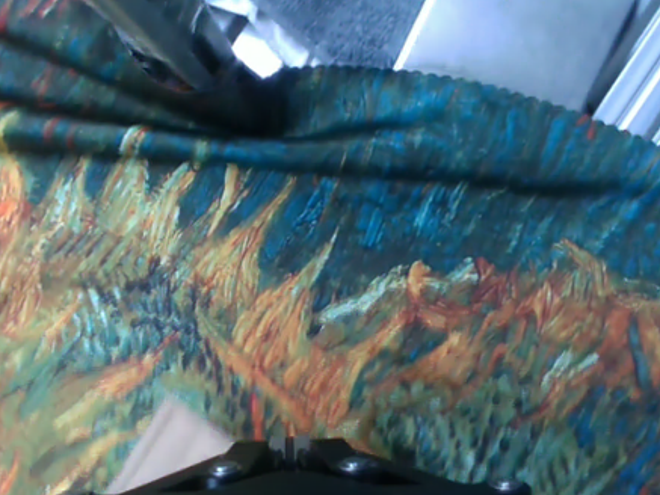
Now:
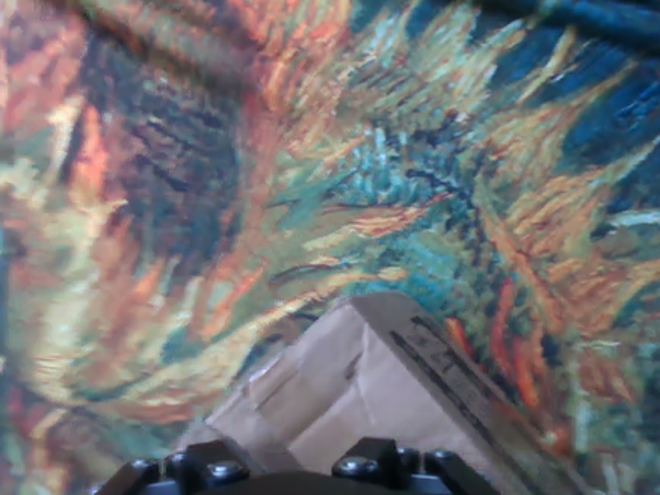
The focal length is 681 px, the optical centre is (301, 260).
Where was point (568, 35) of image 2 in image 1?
[231, 167]
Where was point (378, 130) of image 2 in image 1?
[90, 291]
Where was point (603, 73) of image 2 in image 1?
[271, 192]
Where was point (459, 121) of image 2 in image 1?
[163, 263]
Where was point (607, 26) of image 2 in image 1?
[258, 161]
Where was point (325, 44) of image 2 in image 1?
[8, 222]
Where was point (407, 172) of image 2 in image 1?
[131, 323]
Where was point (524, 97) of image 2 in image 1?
[213, 228]
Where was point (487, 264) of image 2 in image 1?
[230, 388]
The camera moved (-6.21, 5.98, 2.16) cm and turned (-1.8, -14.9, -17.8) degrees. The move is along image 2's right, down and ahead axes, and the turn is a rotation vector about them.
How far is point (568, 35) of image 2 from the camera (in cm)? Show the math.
Same point in image 1: (231, 167)
Lens distortion: small
Corrected for the turn = (231, 167) rotated by (1.8, 14.9, 17.8) degrees = (442, 154)
Parallax in x = 442 − 568 = -126 px
Pixels from centre = 442 − 301 = 141 px
Depth = (focal length × move right − pixels from centre × move ahead) ÷ parallax = (681 × (-6.21) − 141 × 2.16) ÷ (-126) = (-4229.01 − 304.56) ÷ (-126) = -4533.57 ÷ (-126) = 36.0 cm
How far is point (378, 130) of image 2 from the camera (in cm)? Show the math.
Same point in image 1: (90, 291)
Lens distortion: small
Corrected for the turn = (90, 291) rotated by (1.8, 14.9, 17.8) degrees = (275, 232)
Parallax in x = 275 − 378 = -103 px
Pixels from centre = 275 − 301 = -26 px
Depth = (focal length × move right − pixels from centre × move ahead) ÷ parallax = (681 × (-6.21) − (-26) × 2.16) ÷ (-103) = (-4229.01 − (-56.16)) ÷ (-103) = -4172.85 ÷ (-103) = 40.5 cm
